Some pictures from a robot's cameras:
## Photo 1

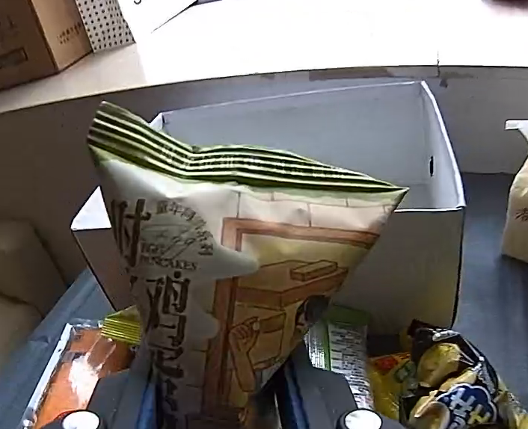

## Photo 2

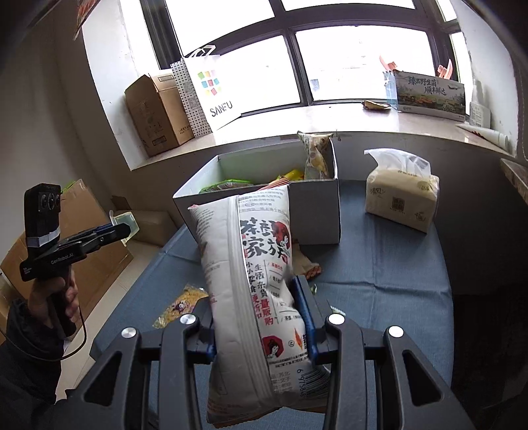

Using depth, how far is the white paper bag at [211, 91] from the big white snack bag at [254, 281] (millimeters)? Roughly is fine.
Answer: 999 mm.
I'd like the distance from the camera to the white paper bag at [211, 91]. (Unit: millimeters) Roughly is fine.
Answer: 786 mm.
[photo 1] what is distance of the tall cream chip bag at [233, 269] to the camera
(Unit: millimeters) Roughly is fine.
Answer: 85 mm.
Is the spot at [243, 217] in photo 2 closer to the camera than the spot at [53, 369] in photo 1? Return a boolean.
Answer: True
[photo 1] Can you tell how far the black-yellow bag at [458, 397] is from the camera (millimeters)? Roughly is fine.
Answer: 215 mm.
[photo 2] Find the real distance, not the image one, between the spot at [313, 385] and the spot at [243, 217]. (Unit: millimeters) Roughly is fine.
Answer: 89 mm.
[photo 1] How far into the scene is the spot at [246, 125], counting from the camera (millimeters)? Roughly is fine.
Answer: 479 mm.
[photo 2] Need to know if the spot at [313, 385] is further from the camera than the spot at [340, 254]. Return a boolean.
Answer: False
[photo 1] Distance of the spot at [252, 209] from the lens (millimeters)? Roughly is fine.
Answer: 87 mm.
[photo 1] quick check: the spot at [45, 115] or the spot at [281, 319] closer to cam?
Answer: The spot at [281, 319].
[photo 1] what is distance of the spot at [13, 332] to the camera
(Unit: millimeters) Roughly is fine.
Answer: 831 mm.
